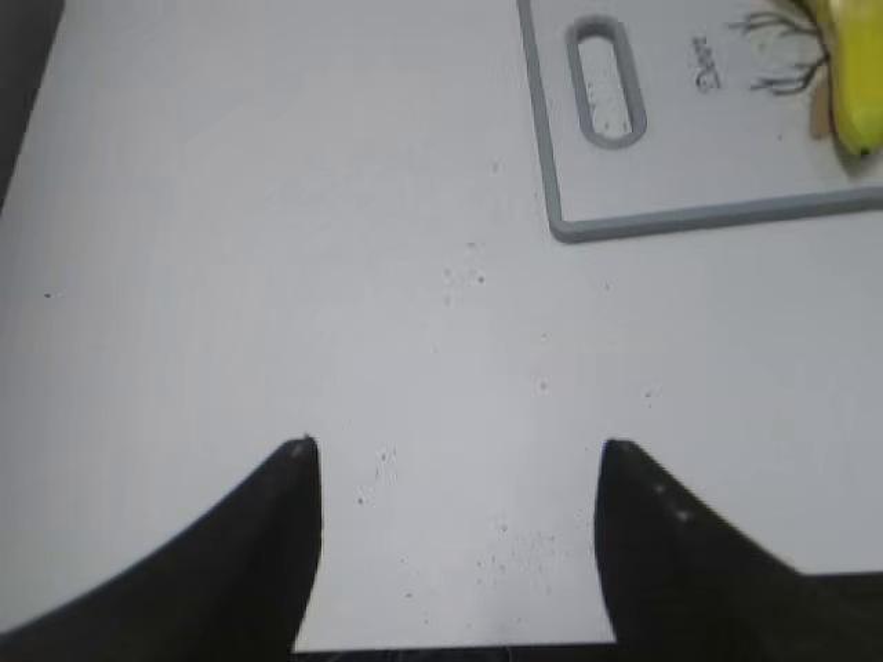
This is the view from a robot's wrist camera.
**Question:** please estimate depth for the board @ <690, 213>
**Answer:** 0.394m

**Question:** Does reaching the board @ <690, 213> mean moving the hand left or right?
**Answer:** right

